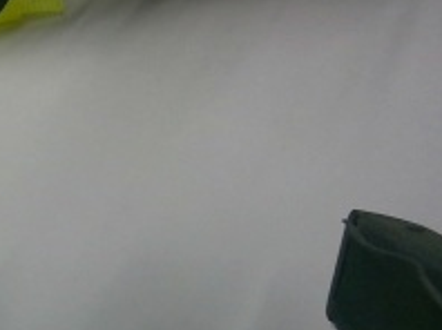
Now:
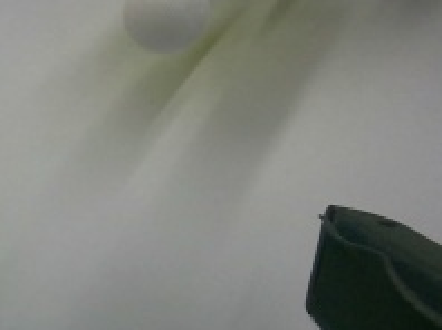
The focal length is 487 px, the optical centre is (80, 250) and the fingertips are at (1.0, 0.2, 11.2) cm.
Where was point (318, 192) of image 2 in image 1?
[331, 193]
